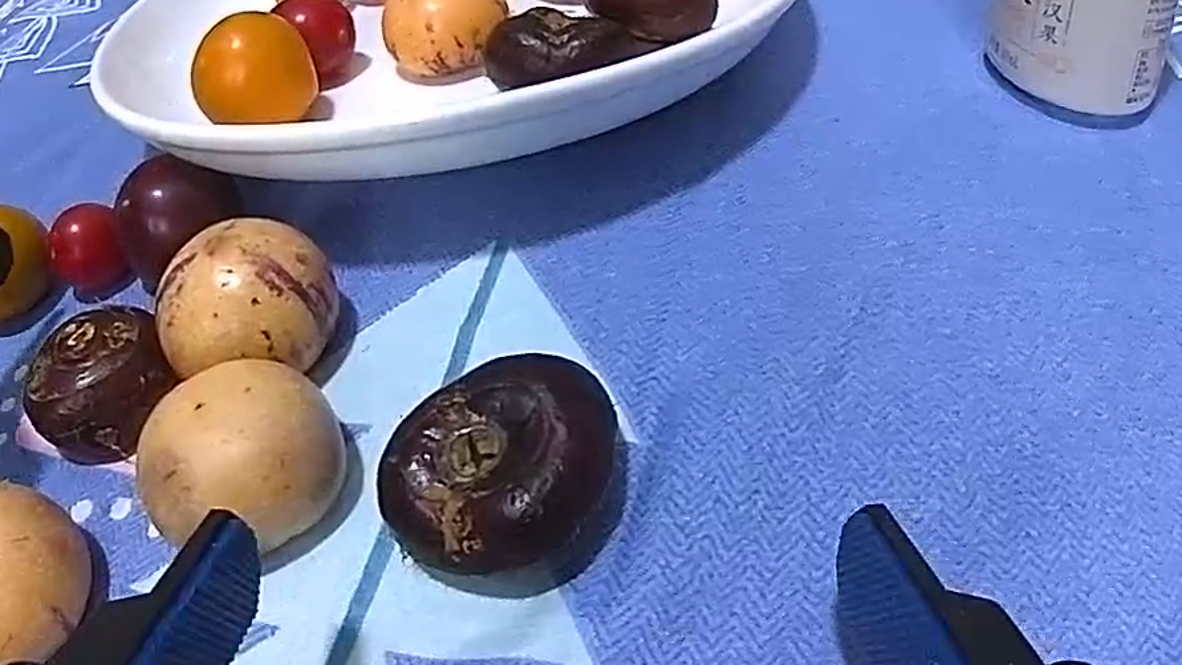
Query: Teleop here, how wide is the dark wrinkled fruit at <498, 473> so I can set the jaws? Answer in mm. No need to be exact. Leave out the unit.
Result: 46
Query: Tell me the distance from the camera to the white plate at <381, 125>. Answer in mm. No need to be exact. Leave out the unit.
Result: 178
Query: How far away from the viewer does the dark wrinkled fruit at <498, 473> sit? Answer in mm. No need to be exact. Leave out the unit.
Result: 140
